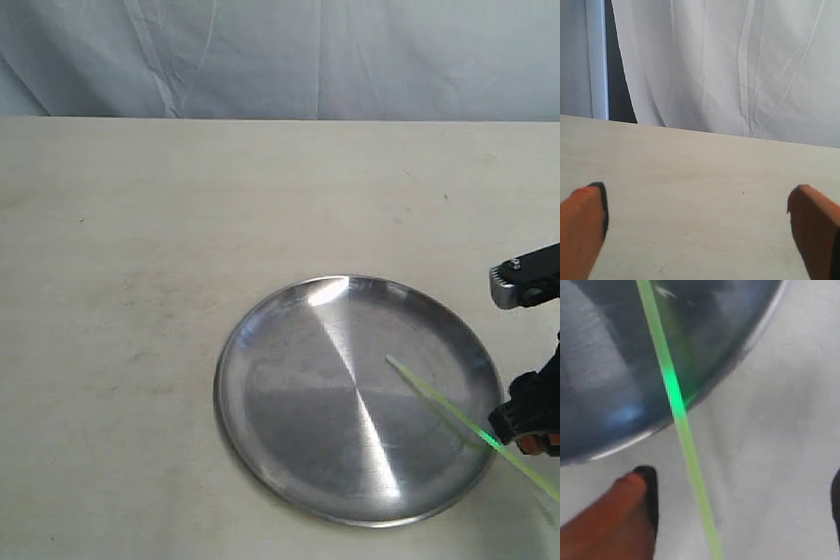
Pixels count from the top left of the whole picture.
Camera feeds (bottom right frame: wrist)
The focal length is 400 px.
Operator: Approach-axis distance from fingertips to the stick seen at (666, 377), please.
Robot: The stick seen at (666, 377) is 5.6 cm ahead.
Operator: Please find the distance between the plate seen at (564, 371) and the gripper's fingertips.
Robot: My estimate: 9.9 cm.
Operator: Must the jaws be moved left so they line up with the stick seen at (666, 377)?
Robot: yes
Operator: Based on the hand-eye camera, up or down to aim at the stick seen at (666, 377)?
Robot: The gripper should go up.
